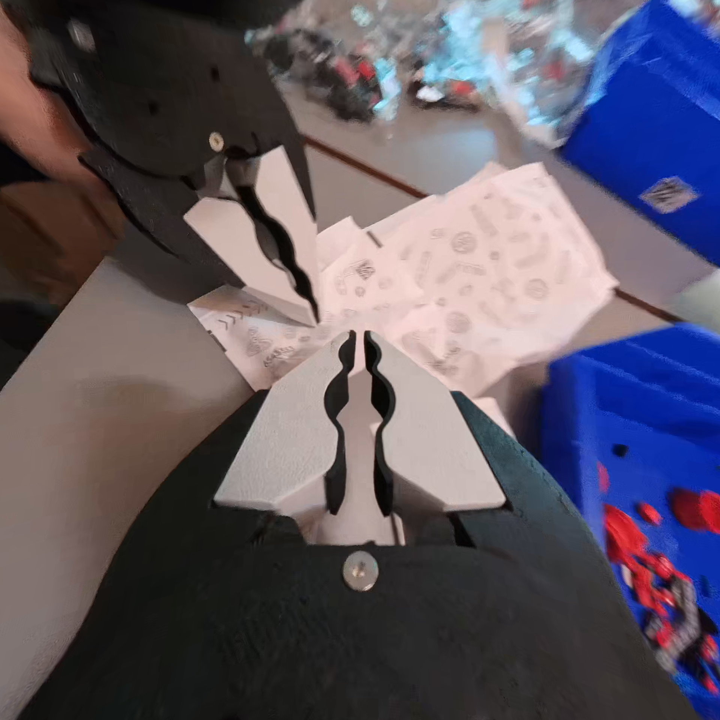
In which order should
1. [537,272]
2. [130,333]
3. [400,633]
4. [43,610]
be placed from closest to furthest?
[400,633] → [43,610] → [130,333] → [537,272]

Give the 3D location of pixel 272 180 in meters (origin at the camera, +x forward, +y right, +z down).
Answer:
(0.149, -0.044, -0.089)

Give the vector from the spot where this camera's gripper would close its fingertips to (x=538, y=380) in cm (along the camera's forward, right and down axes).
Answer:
(10.4, 15.2, 3.2)

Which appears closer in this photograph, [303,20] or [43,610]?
[43,610]

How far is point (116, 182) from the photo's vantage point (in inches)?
4.31

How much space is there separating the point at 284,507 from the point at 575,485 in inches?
7.51

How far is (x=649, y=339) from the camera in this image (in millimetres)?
180

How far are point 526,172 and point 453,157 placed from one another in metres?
0.088

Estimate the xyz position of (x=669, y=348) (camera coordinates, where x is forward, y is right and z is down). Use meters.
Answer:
(0.183, 0.187, -0.007)

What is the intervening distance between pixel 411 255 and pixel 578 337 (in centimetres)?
18.3

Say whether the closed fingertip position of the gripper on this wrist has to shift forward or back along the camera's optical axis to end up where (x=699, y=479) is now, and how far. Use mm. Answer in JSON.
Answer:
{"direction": "forward", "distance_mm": 118}

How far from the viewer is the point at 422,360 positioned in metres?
0.226

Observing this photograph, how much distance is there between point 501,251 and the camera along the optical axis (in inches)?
9.71

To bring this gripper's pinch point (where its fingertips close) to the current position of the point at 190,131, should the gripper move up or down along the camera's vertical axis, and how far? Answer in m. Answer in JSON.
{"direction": "up", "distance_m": 0.074}

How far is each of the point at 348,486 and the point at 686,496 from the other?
0.922 ft

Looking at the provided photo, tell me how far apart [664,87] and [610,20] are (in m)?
0.201

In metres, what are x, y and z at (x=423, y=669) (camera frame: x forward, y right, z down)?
(0.040, 0.008, 0.041)

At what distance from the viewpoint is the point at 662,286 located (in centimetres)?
35.0

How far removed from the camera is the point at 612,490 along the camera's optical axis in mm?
241

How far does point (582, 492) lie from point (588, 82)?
1.620ft

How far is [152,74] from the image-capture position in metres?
0.104

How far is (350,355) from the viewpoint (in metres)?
0.124

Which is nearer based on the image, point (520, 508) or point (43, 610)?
point (520, 508)

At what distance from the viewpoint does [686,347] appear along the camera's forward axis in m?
0.179

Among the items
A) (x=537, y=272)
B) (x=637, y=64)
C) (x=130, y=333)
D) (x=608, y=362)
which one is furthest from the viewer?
(x=637, y=64)

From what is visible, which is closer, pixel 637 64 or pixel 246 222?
pixel 246 222

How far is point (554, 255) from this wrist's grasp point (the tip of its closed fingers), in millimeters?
203
